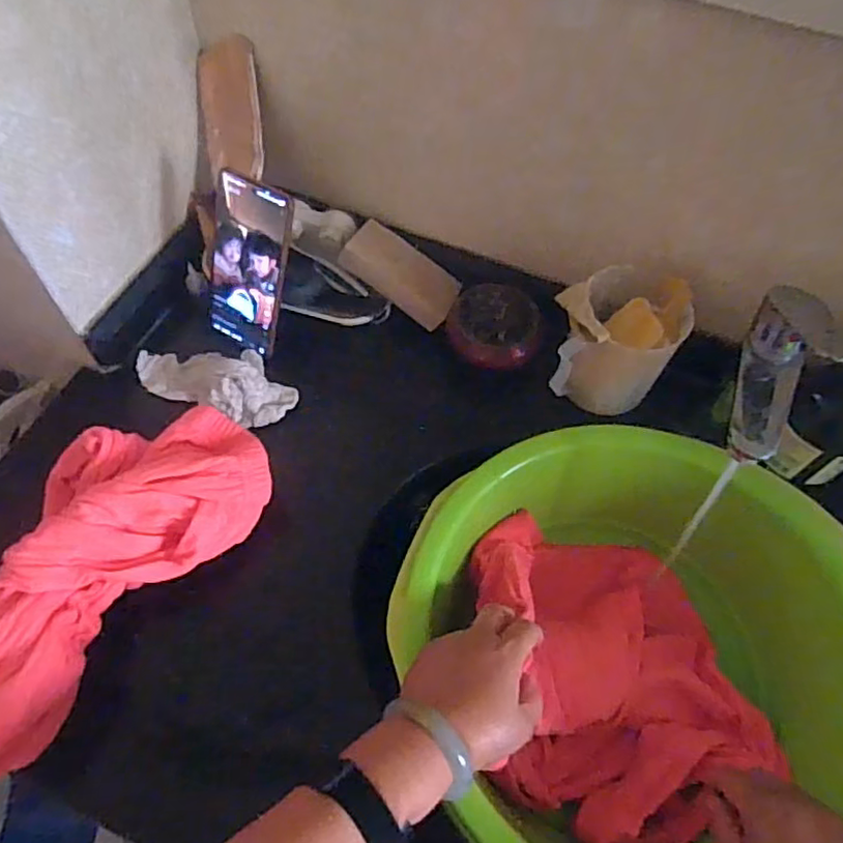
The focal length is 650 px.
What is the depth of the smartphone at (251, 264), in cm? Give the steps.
Edge pixels: (260, 182), (239, 345)
True span parallel to the image plane ≈ 15.0 cm
Apparent span = √((260 - 239)² + (345 - 182)²) = 164 px
Distance = focal length · true span / apparent span = 650 · 15.0 / 164 = 59.5 cm
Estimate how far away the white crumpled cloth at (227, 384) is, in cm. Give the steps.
Edge pixels: (141, 352), (296, 406)
True span parallel to the image plane ≈ 15.1 cm
Apparent span = √((296 - 141)² + (406 - 352)²) = 164 px
Distance = focal length · true span / apparent span = 650 · 15.1 / 164 = 59.8 cm
